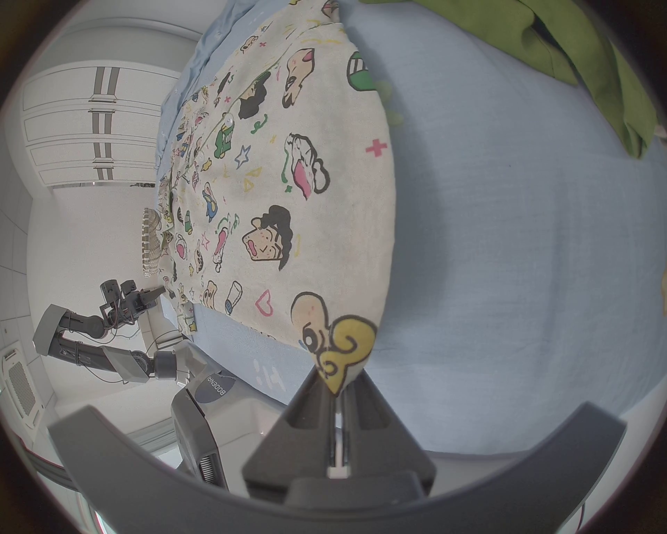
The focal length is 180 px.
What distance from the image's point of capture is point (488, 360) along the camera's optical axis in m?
0.061

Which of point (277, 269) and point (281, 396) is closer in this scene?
point (277, 269)

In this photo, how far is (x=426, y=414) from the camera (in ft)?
0.254

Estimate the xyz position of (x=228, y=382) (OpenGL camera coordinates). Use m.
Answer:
(-0.159, -0.175, -0.220)

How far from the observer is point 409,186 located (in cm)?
7.4

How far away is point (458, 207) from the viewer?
64 millimetres

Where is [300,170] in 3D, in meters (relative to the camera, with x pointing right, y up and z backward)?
(-0.018, 0.055, -0.094)

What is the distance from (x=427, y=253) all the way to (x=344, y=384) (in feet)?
0.216

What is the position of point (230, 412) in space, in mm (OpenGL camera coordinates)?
(-129, -182, -168)

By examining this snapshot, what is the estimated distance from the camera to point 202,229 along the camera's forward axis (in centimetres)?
20.9

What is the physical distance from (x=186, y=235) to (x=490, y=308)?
405 mm

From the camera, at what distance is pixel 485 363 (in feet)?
0.201

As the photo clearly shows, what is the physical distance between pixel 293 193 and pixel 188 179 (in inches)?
11.62

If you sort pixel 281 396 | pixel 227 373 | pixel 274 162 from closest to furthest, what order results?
1. pixel 274 162
2. pixel 281 396
3. pixel 227 373

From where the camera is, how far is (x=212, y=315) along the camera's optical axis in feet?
0.761

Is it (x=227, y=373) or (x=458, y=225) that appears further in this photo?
(x=227, y=373)

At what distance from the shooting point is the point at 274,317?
12.5cm

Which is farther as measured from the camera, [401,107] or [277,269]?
[277,269]

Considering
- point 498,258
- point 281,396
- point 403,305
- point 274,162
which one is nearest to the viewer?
point 498,258

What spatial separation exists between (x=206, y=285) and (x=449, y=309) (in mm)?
256

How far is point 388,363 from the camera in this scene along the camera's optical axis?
0.089m

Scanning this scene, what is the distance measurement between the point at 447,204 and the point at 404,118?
0.160 feet

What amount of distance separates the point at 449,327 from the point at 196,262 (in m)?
0.310
